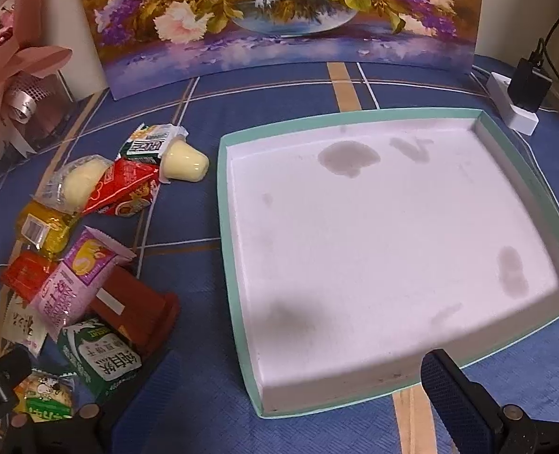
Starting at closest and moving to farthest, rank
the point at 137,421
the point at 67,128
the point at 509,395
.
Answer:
the point at 137,421 < the point at 509,395 < the point at 67,128

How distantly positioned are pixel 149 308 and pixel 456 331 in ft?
0.72

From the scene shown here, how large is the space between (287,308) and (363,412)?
3.50 inches

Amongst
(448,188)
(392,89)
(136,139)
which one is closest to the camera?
(448,188)

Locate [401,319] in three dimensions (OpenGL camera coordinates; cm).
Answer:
(8.4, -6.3, -18.1)

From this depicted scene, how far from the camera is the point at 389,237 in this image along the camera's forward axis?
0.709ft

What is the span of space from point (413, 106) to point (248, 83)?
0.21 m

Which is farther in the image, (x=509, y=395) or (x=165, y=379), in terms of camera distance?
(x=509, y=395)

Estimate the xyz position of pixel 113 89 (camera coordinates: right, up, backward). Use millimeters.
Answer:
(-280, 241, -395)

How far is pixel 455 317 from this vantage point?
0.17 m

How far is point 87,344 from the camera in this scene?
16.1cm

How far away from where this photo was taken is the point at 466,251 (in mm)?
202

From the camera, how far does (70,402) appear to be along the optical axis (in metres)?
0.16

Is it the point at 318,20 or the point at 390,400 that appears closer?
the point at 390,400

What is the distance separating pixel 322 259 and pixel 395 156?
133 millimetres

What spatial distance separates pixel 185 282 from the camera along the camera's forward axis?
0.22 metres

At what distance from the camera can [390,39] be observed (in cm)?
34.0

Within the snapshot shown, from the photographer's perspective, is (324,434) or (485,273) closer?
(324,434)

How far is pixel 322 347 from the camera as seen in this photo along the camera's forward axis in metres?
0.18

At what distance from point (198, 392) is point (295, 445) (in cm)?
7.6

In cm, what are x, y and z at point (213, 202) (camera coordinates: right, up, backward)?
(-5.9, 2.2, -25.6)

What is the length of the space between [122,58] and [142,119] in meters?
0.13

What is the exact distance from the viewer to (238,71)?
1.272 ft
